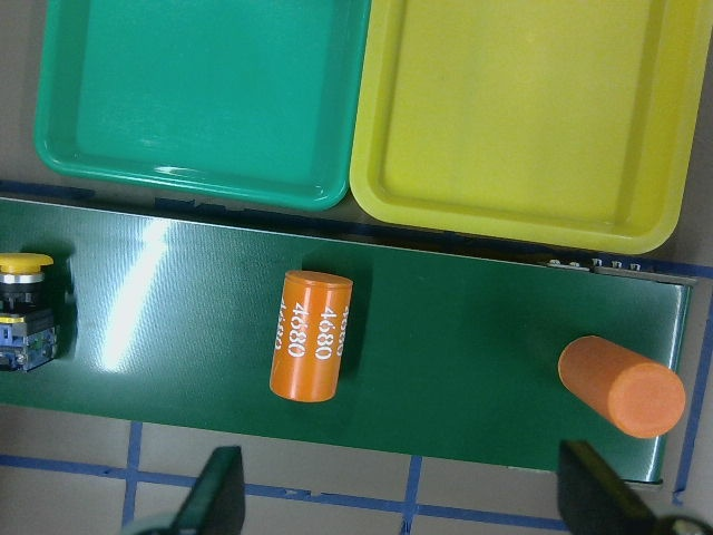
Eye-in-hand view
Query: Please estimate the fingertips' distance from the toppled orange cylinder at column 625, row 385.
Result: Roughly 0.208 metres.
